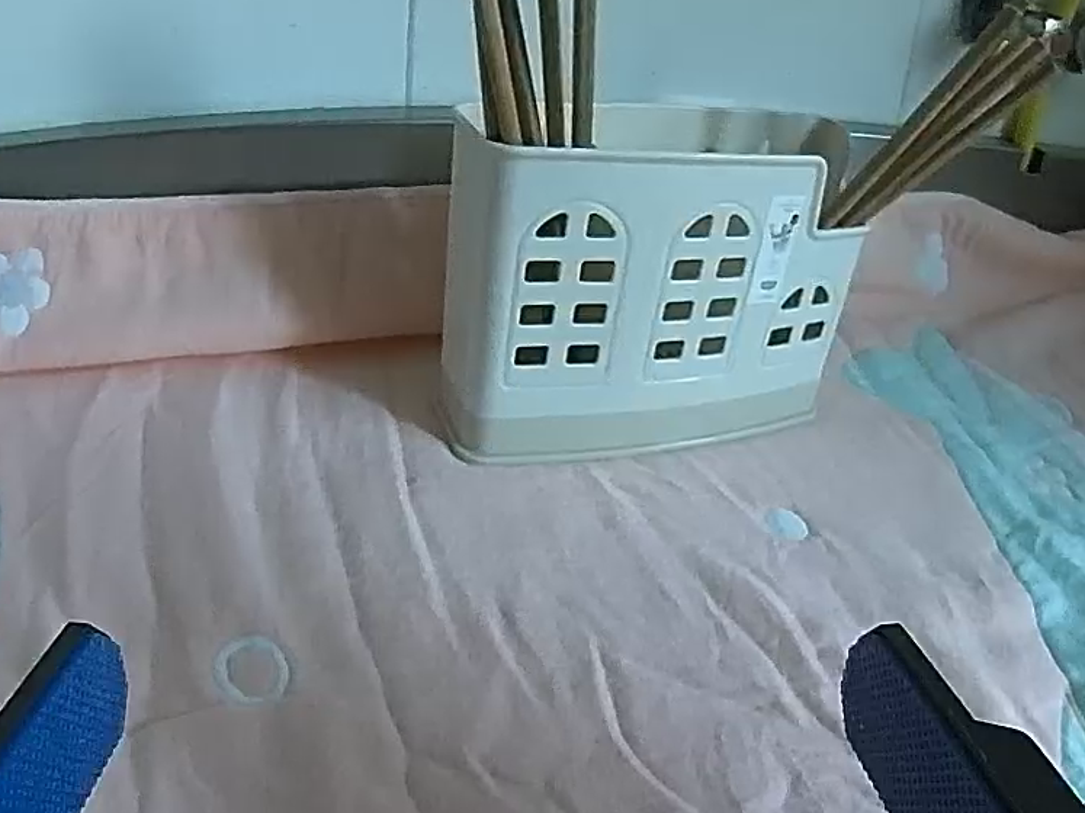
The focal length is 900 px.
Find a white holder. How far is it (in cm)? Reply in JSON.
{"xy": [648, 291], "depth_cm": 36.0}
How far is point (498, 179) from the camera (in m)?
0.32
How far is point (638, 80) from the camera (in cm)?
47.7
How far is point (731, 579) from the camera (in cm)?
33.4
